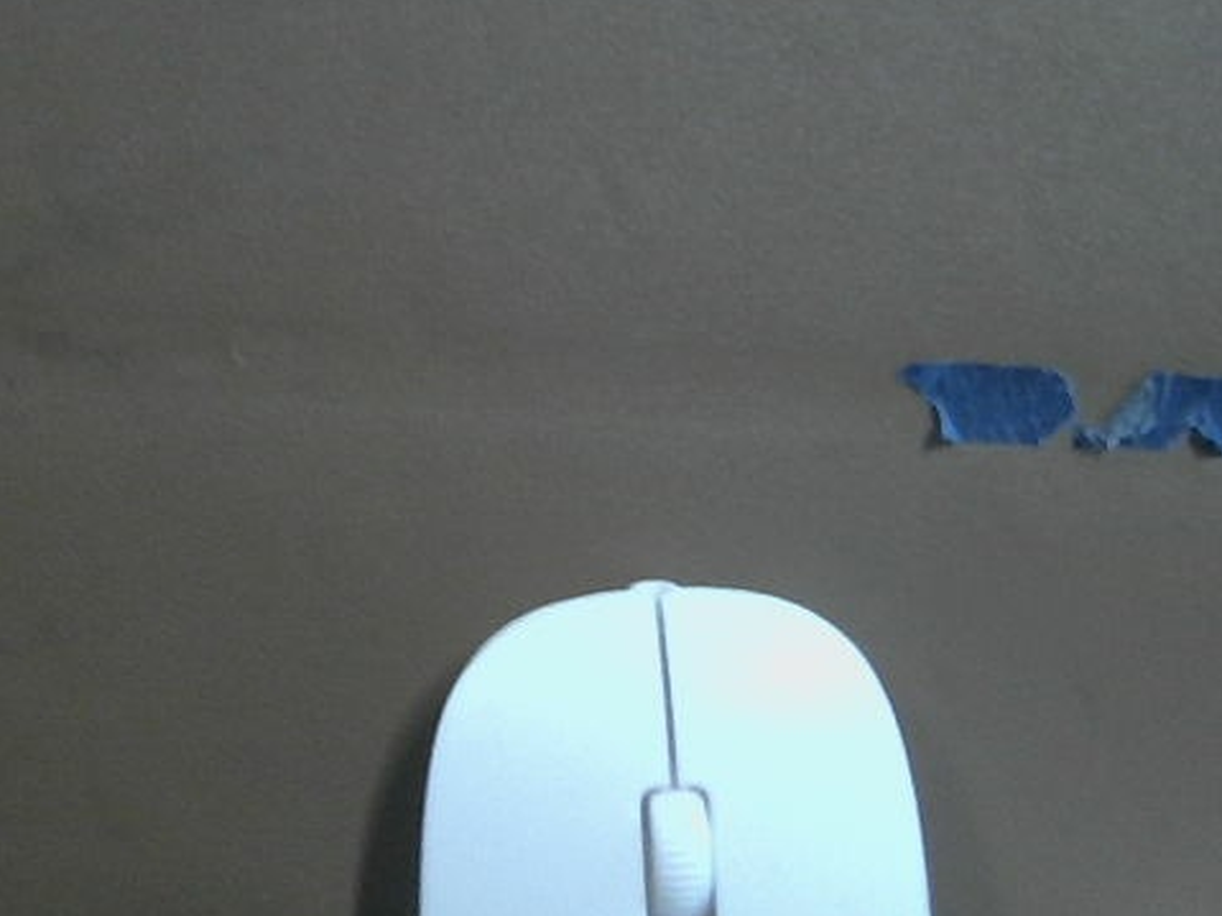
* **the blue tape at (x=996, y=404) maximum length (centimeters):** 1.9
